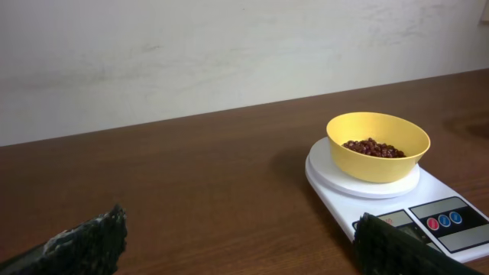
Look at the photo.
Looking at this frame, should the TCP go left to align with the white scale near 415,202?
No
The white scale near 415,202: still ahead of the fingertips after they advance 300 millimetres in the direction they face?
No
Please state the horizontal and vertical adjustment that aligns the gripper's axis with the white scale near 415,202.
To center the white scale near 415,202 on the tool axis, the gripper moves 20.1 centimetres to the right and 12.4 centimetres down.
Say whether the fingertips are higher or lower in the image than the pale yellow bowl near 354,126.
In the image, the fingertips appear lower than the pale yellow bowl near 354,126.
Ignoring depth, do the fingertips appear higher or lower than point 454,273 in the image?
In the image, the fingertips appear higher than point 454,273.
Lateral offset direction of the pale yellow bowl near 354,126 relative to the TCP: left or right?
For the pale yellow bowl near 354,126, it's right.
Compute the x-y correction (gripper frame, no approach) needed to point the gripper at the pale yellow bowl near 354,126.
Move the gripper 16.3 centimetres to the right and 7.4 centimetres down.
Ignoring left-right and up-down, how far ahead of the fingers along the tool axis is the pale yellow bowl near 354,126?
26.8 centimetres more.
